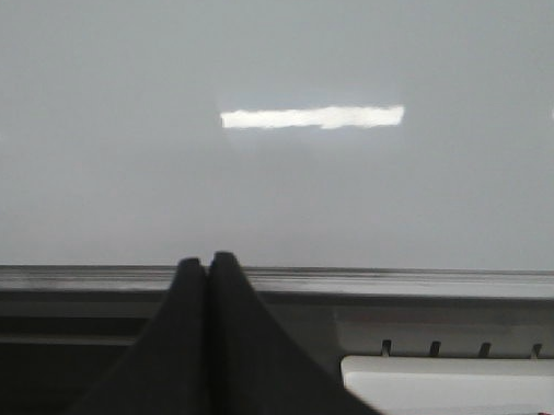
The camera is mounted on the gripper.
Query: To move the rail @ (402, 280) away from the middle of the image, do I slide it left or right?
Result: Right
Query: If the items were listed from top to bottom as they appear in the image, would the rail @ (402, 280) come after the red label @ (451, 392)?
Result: No
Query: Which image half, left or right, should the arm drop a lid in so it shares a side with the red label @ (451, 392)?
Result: Right
